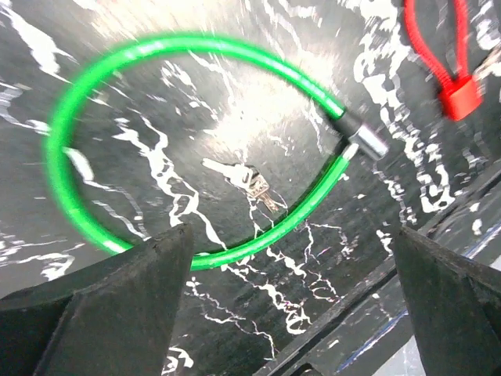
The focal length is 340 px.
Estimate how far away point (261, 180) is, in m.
0.294
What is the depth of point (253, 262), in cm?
32.1
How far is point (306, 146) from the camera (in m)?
0.301
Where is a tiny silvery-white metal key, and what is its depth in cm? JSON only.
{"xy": [238, 172], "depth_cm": 28.3}
